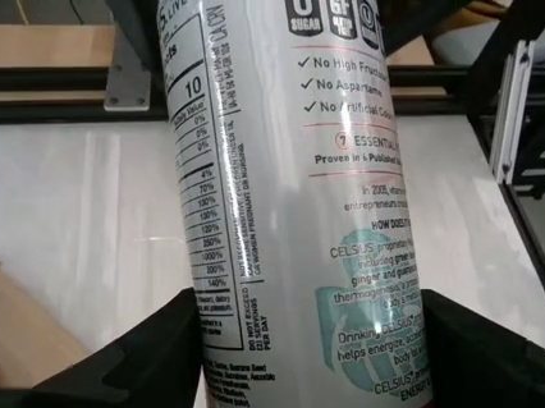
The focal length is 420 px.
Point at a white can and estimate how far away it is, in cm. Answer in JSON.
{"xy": [298, 223], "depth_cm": 7.5}
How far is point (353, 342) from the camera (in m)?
0.073
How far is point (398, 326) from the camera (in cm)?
7.7
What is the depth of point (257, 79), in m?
0.076
